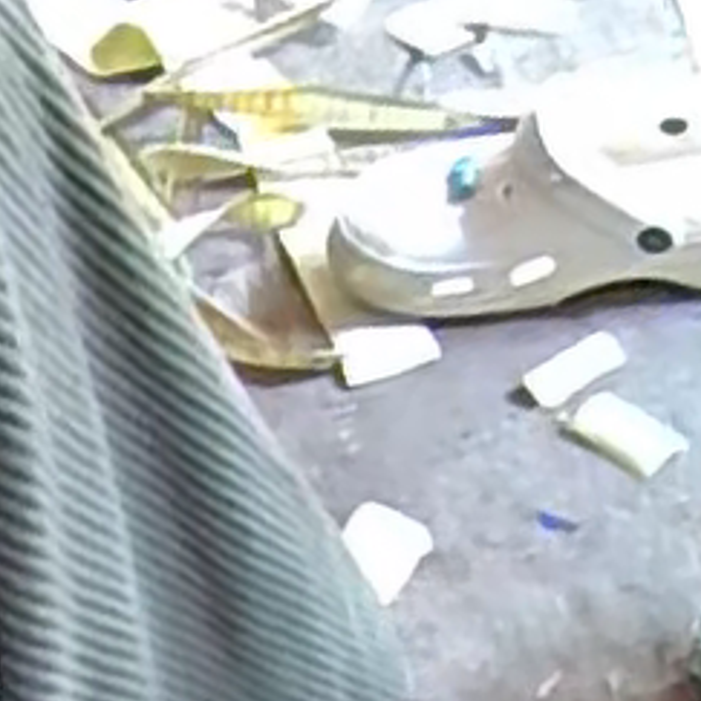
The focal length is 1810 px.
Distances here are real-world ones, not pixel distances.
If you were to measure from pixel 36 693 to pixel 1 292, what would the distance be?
8.6 centimetres

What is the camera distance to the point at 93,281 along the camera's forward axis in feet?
1.077

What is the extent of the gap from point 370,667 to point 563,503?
293 mm

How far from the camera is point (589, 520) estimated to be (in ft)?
2.420

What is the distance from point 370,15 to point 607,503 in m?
0.351

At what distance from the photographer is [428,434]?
2.576ft

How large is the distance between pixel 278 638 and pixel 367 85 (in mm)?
562

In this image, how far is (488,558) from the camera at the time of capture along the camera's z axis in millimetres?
737

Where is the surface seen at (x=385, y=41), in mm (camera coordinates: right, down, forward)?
(19, -166, 970)

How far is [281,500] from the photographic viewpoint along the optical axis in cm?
40.6

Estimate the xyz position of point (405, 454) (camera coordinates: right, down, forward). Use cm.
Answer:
(2.4, 4.4, 77.9)

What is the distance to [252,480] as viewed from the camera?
1.289 ft

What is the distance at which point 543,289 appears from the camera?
2.673ft

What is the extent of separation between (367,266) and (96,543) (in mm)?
491

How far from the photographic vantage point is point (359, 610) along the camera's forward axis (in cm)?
45.6

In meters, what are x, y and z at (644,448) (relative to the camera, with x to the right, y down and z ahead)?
(0.122, 0.041, 0.748)

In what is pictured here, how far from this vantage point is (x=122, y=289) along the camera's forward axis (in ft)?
1.095

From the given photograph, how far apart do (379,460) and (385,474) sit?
10 millimetres
